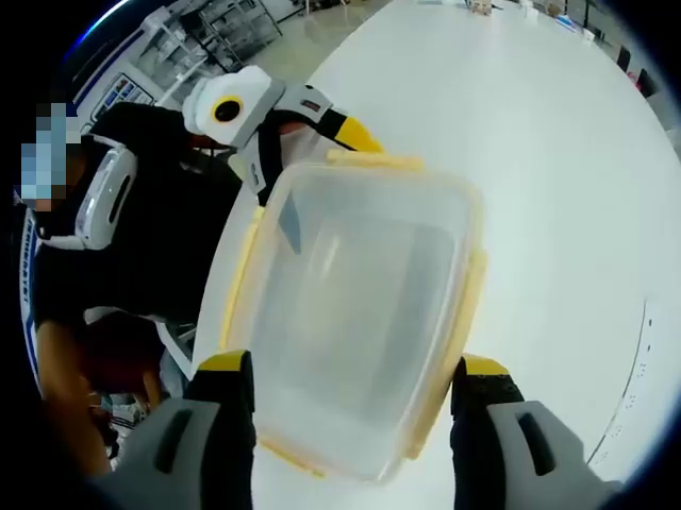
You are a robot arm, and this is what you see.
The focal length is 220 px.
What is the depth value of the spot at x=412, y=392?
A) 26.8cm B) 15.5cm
B
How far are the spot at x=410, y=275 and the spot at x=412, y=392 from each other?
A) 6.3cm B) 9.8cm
B
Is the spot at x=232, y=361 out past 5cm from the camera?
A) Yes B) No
A
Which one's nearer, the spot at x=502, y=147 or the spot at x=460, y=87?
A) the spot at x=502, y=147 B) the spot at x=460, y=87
A
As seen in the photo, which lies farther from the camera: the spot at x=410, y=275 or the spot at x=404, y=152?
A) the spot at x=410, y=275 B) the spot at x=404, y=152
B
